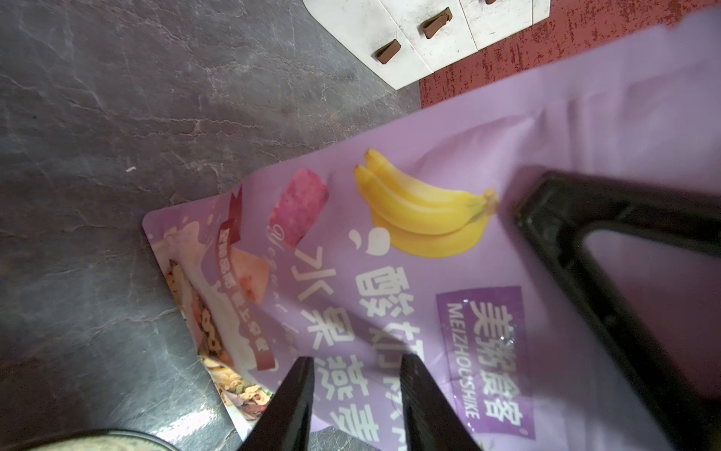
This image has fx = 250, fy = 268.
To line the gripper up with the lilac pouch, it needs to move 0.2 cm to the right.
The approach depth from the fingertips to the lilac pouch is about 1.0 cm.
